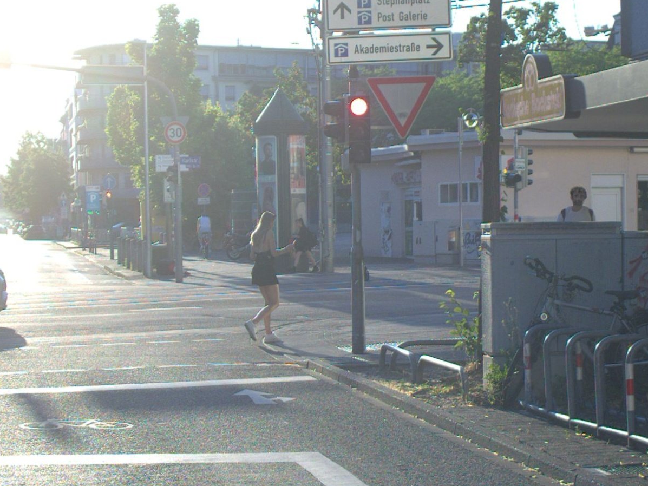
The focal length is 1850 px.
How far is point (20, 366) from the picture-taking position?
20.6m

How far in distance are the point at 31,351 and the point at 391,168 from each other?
46608 mm

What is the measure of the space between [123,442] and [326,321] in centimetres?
1620

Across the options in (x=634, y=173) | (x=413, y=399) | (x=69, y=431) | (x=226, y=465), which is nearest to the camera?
(x=226, y=465)

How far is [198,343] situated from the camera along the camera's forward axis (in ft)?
80.8

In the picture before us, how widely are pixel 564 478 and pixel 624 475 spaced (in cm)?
42

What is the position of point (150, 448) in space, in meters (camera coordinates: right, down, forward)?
(-1.23, 1.44, 13.08)

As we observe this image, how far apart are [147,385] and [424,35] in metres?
6.10

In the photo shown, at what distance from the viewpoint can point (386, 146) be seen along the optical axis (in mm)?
69051

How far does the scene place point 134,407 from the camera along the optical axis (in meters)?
16.1

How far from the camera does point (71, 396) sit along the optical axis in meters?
17.0

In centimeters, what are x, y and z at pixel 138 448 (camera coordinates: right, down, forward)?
(-131, 144, 1308)

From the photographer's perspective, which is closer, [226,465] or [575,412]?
[226,465]

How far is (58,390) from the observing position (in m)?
17.5

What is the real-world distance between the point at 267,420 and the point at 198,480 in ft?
12.0

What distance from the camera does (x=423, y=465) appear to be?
12289 millimetres

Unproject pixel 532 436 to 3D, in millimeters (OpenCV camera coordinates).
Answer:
(1484, 1371, 13223)

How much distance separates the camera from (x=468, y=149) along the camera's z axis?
57828 millimetres

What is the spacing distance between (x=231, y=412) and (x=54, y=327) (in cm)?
1269

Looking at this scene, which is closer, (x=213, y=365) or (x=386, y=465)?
(x=386, y=465)

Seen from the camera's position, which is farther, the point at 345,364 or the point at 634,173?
the point at 634,173

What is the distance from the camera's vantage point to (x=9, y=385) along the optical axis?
59.4ft

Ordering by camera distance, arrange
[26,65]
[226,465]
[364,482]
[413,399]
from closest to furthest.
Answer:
[364,482] → [226,465] → [413,399] → [26,65]
